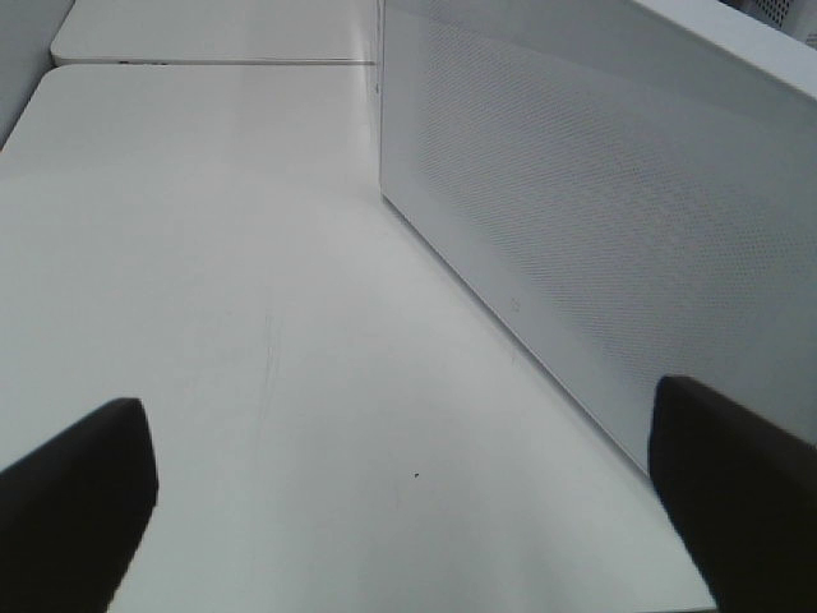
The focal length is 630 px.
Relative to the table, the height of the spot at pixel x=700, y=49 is 24 cm.
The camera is 36 cm above the table.
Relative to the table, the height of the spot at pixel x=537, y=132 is 16 cm.
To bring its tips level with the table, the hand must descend 25 cm.
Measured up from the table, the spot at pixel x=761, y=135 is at 23 cm.
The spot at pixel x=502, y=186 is 11 cm above the table.
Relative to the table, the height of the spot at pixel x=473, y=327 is 0 cm.
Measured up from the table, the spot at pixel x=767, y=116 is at 23 cm.
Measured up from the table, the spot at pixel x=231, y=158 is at 0 cm.
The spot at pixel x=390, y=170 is 4 cm above the table.
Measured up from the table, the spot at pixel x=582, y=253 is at 11 cm.
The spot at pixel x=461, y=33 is 19 cm above the table.
